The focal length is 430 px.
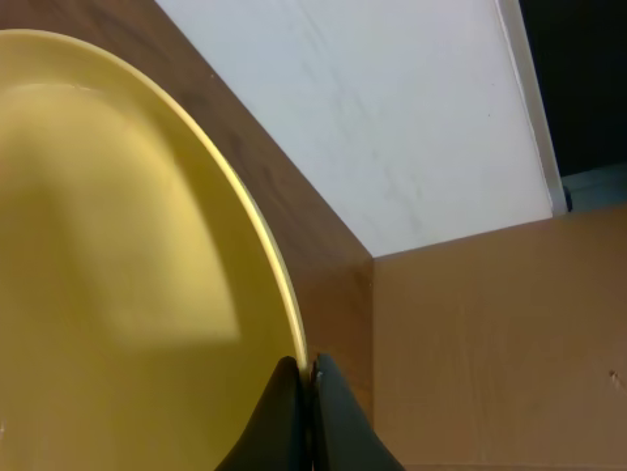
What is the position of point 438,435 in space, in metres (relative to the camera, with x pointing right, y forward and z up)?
(0.209, 0.719, -0.335)

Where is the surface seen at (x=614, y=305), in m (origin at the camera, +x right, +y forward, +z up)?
(0.484, 0.699, -0.113)

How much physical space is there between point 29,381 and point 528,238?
85.6cm

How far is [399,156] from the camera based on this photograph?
2.418 ft

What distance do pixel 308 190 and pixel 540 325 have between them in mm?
463

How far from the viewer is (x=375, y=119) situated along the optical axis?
67.6 cm

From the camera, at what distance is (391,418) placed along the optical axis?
0.768 metres

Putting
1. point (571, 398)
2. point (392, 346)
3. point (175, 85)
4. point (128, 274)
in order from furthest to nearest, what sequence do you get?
point (392, 346) → point (571, 398) → point (175, 85) → point (128, 274)

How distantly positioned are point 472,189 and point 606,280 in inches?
10.36

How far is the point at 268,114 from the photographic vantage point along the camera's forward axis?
2.237 feet

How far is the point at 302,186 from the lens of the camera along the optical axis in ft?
2.536

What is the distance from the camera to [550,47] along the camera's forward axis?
0.676m

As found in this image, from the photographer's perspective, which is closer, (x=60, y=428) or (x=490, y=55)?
(x=60, y=428)

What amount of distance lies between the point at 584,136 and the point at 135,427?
0.921 m

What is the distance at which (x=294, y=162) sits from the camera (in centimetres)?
76.4

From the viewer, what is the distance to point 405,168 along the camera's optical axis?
2.480ft

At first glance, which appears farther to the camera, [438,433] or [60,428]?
[438,433]

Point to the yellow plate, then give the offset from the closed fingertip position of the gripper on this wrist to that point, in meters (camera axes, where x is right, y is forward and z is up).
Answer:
(77, 262), offset (-0.070, 0.034, 0.026)
